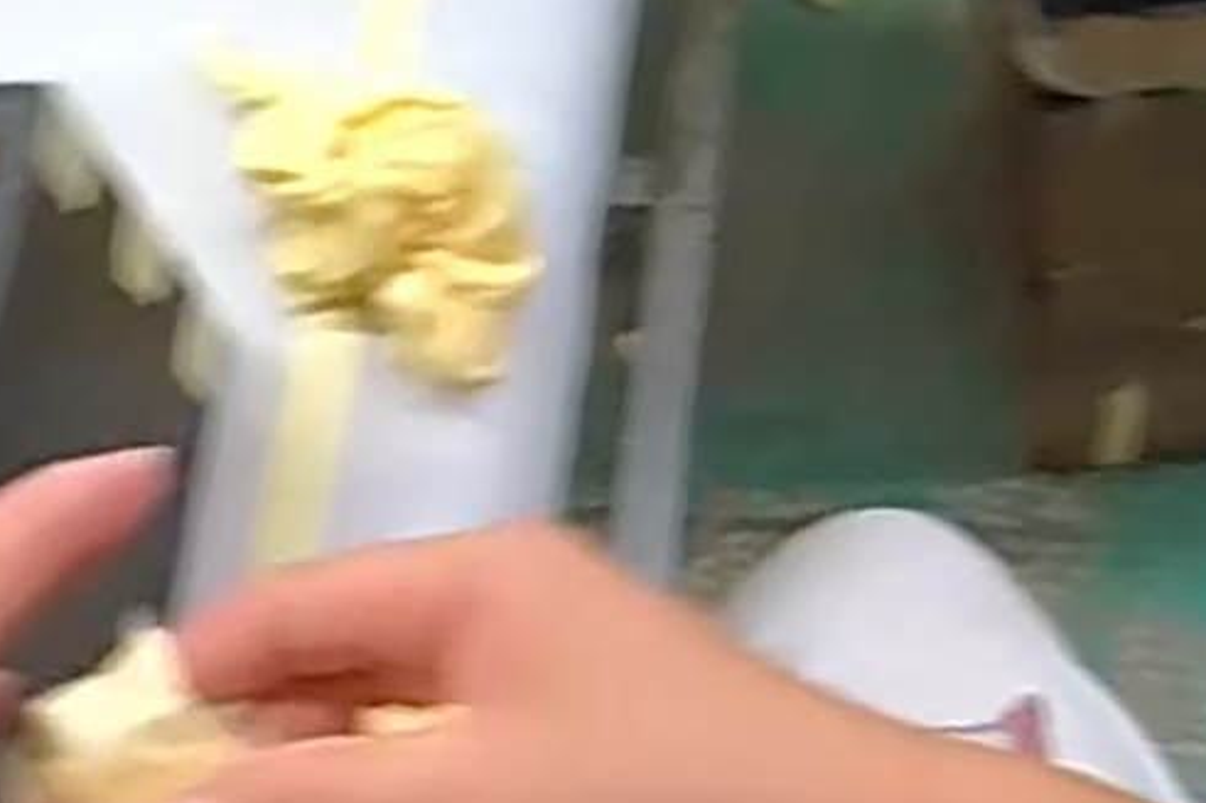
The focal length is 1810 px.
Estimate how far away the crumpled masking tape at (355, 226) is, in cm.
53.4
